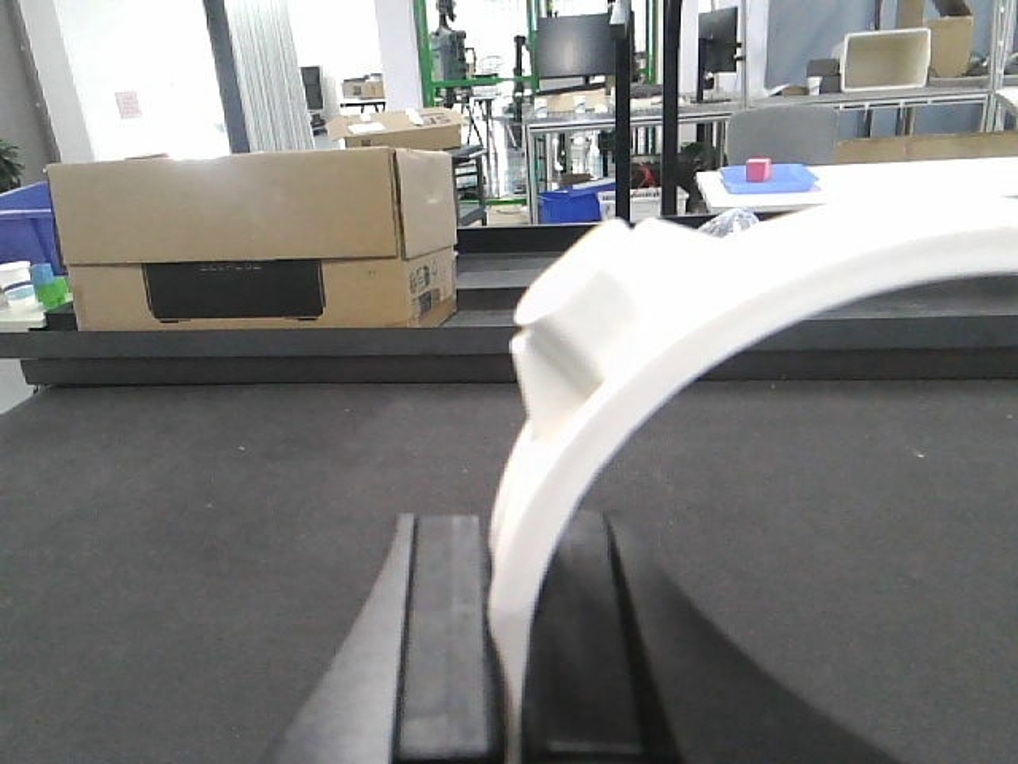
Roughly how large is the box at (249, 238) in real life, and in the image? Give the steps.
Physical span: about 50.3 cm
Opposite edges: (60, 241), (453, 236)
Span in pixels = sqrt((453 - 60)^2 + (241 - 236)^2) = 393 px
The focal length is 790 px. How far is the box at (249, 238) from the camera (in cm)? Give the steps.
Depth = focal length * physical span / span in pixels = 790 * 50.3 / 393 = 101.1 cm
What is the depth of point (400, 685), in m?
0.08
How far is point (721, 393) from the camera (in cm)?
88.8
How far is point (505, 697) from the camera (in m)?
0.08
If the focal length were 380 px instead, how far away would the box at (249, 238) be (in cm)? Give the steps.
Depth = focal length * physical span / span in pixels = 380 * 50.3 / 393 = 48.6 cm
